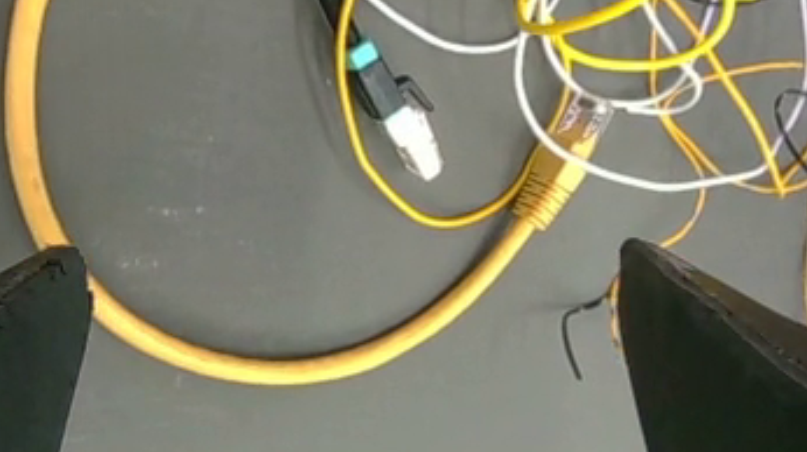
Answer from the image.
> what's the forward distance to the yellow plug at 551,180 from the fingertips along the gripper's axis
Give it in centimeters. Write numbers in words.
Nine centimetres.
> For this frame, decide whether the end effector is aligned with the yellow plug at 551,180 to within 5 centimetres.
Nope.
